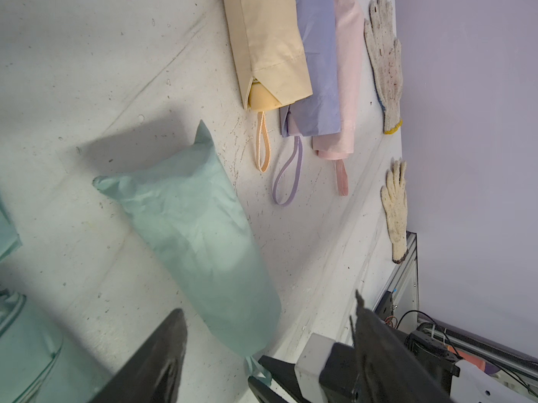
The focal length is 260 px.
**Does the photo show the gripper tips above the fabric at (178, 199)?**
no

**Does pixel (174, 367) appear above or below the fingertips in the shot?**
below

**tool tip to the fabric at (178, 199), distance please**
about 9.8 centimeters

